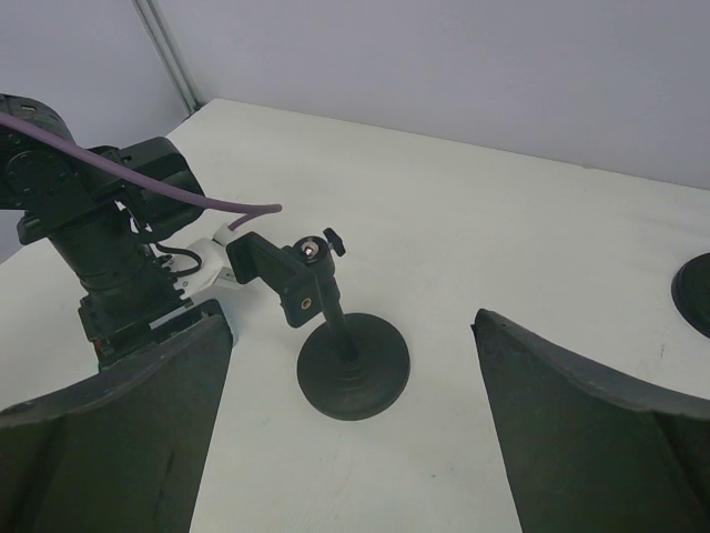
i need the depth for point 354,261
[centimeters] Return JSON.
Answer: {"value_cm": 52.5}
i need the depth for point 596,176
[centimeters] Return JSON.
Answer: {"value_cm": 54.9}
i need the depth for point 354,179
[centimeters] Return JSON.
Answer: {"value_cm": 62.6}
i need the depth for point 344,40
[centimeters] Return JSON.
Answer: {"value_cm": 61.4}
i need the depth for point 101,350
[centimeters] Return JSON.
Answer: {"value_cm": 37.8}
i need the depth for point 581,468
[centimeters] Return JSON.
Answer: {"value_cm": 8.1}
